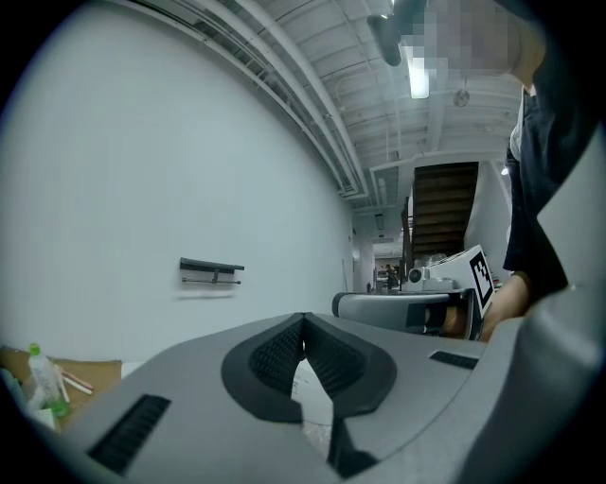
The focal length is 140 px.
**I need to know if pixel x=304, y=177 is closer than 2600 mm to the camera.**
Yes.

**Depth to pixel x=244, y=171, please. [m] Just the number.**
0.832

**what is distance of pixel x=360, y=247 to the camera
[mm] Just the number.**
3585

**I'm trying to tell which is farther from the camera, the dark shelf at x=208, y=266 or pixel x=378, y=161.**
pixel x=378, y=161

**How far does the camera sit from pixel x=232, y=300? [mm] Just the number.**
702

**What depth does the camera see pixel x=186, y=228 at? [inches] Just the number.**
21.1

